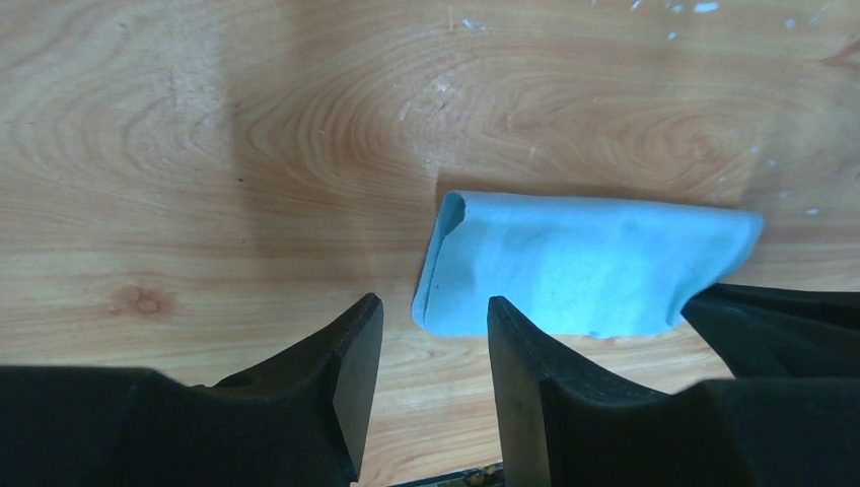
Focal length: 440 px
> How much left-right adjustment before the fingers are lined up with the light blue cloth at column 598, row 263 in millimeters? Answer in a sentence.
It's 64 mm to the right.
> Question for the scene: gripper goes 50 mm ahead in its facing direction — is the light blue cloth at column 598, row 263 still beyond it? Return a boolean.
false
